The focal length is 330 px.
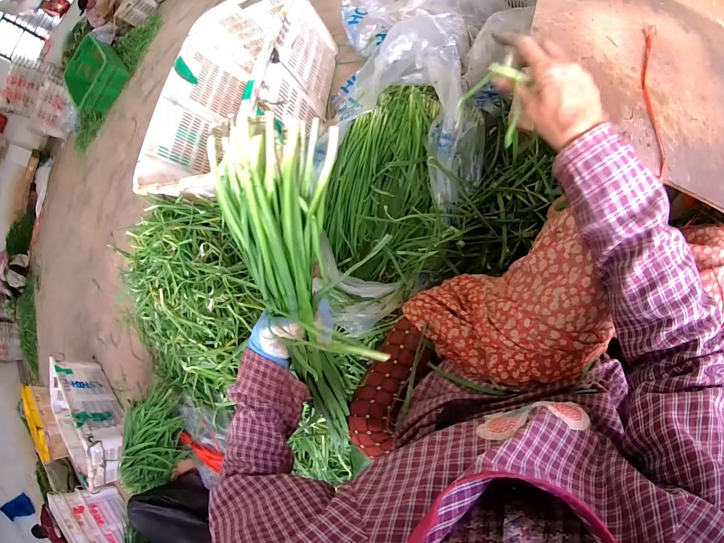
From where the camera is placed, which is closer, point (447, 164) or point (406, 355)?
point (406, 355)

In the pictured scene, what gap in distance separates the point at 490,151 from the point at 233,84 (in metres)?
0.883

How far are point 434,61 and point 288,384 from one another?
575 mm

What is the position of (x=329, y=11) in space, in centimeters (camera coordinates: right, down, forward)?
(-15.3, -100.1, 99.9)

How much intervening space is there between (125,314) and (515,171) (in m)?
1.376

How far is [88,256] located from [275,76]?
1278 millimetres

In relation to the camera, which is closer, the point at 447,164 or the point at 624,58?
the point at 624,58

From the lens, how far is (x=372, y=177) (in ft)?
2.367

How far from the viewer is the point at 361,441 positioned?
0.439 meters

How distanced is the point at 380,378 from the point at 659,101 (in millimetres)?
576

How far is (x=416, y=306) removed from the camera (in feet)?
1.665

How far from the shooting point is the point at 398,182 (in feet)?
2.323

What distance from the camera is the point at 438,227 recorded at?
604 mm

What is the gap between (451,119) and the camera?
0.544 meters

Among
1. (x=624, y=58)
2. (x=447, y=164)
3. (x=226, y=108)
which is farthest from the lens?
(x=226, y=108)

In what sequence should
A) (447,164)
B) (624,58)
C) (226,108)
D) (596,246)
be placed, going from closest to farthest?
(596,246) < (624,58) < (447,164) < (226,108)

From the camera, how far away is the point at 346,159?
2.449 feet

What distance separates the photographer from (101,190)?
4.075 feet

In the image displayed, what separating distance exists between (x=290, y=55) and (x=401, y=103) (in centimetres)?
32.3

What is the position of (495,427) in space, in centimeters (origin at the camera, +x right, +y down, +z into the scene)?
(11.6, 14.3, 25.7)

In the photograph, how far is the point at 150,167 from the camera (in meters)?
0.755

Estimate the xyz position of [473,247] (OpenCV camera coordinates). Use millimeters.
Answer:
(209, -44, 603)

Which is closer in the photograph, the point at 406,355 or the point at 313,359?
the point at 313,359
